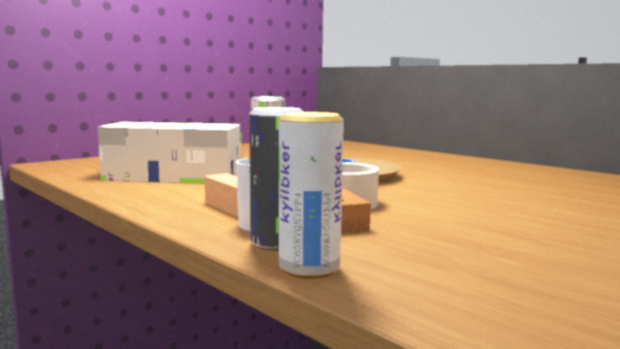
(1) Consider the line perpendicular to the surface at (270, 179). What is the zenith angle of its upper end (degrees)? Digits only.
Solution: 90
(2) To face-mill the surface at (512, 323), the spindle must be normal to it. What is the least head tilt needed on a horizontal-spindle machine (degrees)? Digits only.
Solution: 90
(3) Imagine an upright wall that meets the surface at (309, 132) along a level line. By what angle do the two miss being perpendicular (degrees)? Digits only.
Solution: 90
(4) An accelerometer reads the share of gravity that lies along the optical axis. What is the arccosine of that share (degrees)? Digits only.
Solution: 80
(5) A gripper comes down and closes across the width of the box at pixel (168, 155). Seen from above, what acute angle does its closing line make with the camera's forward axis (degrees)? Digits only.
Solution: 6
